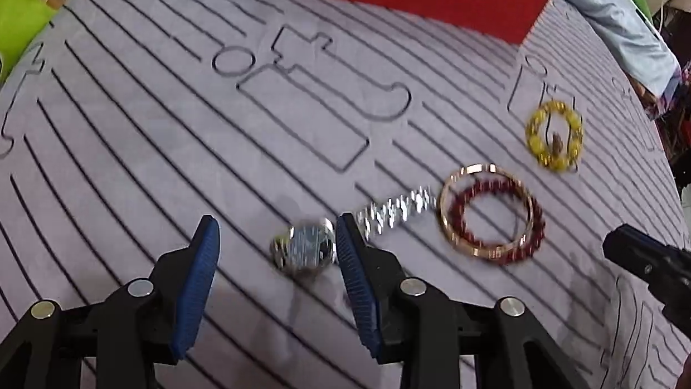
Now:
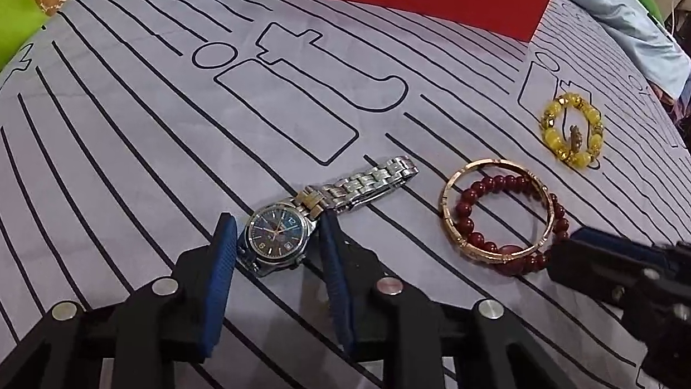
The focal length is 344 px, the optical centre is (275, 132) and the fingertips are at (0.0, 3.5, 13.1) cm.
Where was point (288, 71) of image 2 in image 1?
[303, 78]
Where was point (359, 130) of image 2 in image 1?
[369, 138]
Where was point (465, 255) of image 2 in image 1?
[457, 249]
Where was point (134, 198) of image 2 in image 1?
[174, 206]
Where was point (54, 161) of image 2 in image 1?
[88, 171]
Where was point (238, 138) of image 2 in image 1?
[264, 146]
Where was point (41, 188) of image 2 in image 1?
[78, 197]
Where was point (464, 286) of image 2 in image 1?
[459, 278]
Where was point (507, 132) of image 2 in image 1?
[497, 138]
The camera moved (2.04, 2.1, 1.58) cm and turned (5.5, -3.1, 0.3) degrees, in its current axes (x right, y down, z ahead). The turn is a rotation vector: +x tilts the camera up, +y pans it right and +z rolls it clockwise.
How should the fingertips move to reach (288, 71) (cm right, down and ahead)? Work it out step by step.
Same point in image 1: (303, 78)
Lens distortion: small
With the camera's turn undone = (303, 78) rotated by (-5.5, 3.1, -0.3) degrees = (321, 111)
Disparity in y = 111 − 71 = 40 px
Pixels from centre = 111 − 132 = -21 px
Depth = (focal length × move down − pixels from centre × move ahead) ÷ disparity = (344 × 2.1 − (-21) × 1.58) ÷ 40 = (722.4 − (-33.18)) ÷ 40 = 755.58 ÷ 40 = 18.9 cm
Right of the camera = (x − centre x) × depth ÷ focal length = (288 − 275) × 18.9 ÷ 344 = 0.7 cm
Down from the camera = (y − centre y) × depth ÷ focal length = (71 − 132) × 18.9 ÷ 344 = -3.4 cm
Offset = (right, down, depth) − fingertips = (0.7, -3.4, 18.9) − (0.0, 3.5, 13.1) = (0.7, -6.9, 5.8) cm
Between the fingers? no
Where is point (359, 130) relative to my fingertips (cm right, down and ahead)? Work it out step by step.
Same point in image 1: (369, 138)
Lens distortion: small
With the camera's turn undone = (369, 138) rotated by (-5.5, 3.1, -0.3) degrees = (390, 171)
Disparity in y = 171 − 130 = 41 px
Pixels from centre = 171 − 132 = 39 px
Depth = (focal length × move down − pixels from centre × move ahead) ÷ disparity = (344 × 2.1 − 39 × 1.58) ÷ 41 = (722.4 − 61.62) ÷ 41 = 660.78 ÷ 41 = 16.1 cm
Right of the camera = (x − centre x) × depth ÷ focal length = (359 − 275) × 16.1 ÷ 344 = 3.9 cm
Down from the camera = (y − centre y) × depth ÷ focal length = (130 − 132) × 16.1 ÷ 344 = -0.1 cm
Offset = (right, down, depth) − fingertips = (3.9, -0.1, 16.1) − (0.0, 3.5, 13.1) = (3.9, -3.6, 3.0) cm
Between the fingers? no
